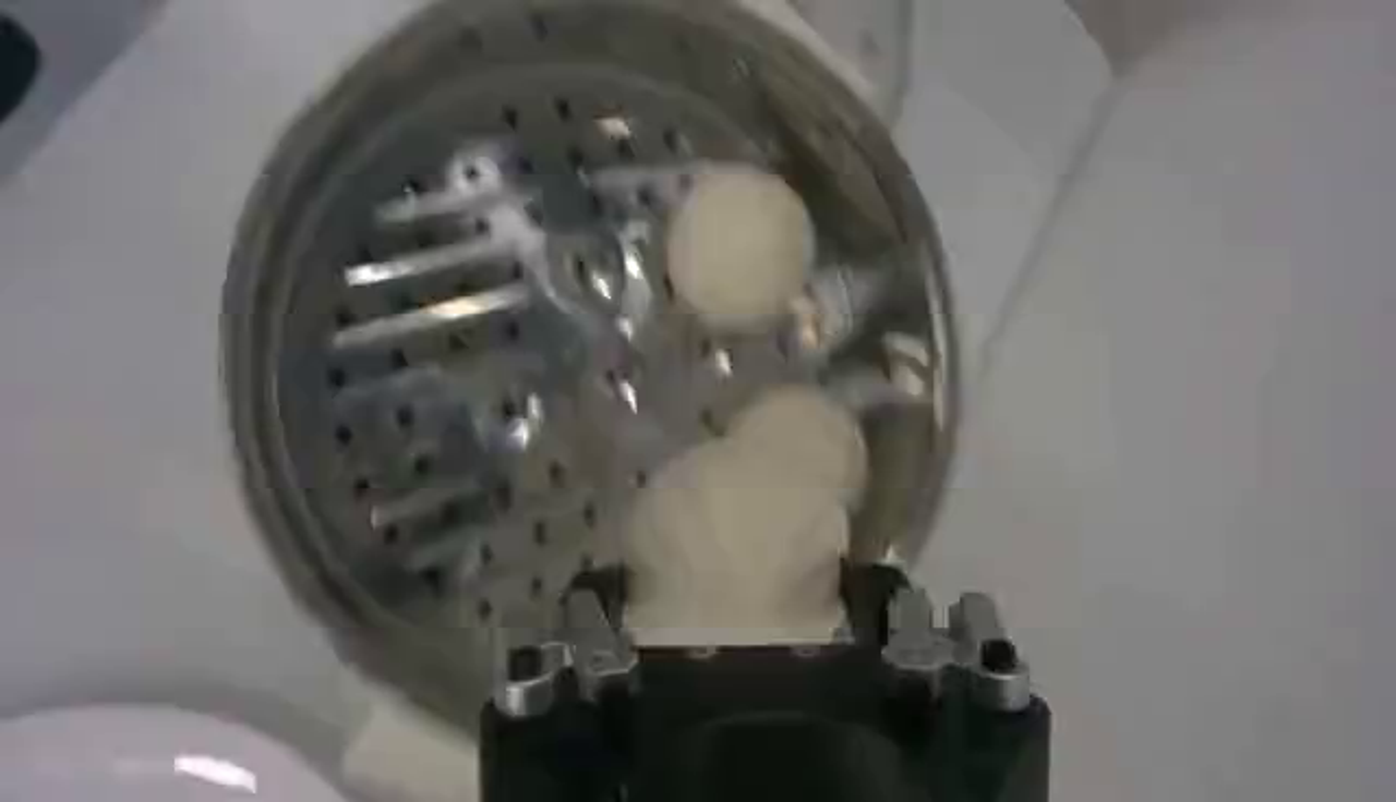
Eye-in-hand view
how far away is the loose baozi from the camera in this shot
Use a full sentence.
The depth of the loose baozi is 31.5 centimeters.

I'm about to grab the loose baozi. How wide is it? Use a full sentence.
The span of the loose baozi from edge to edge is 6.9 centimeters.

